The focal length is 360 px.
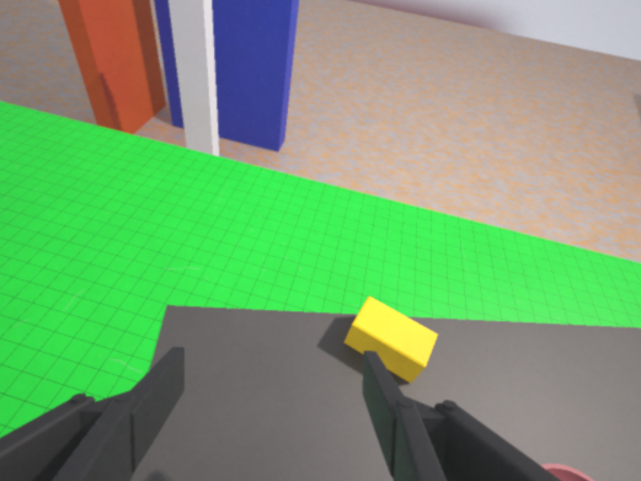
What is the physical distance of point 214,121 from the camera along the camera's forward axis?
1315 millimetres

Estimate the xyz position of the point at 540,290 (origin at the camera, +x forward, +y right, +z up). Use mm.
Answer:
(422, 246, -56)

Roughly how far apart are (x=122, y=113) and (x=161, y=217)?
4.827 feet

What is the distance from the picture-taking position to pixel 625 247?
1692mm

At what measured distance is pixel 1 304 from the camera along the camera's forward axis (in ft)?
0.994

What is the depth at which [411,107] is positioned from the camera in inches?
92.21

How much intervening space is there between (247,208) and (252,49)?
127.3 cm

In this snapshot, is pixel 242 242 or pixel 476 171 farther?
pixel 476 171

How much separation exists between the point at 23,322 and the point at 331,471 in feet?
0.924

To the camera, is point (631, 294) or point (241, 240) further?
point (631, 294)

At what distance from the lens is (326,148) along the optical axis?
1871 millimetres

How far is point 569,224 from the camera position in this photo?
1745 millimetres

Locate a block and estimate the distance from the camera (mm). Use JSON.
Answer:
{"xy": [391, 338], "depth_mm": 305}

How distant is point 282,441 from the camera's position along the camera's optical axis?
271 mm

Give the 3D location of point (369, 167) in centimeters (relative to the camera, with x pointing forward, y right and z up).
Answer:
(180.9, 24.1, 36.2)

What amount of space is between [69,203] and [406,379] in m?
0.402

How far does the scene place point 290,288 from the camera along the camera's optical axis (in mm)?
367
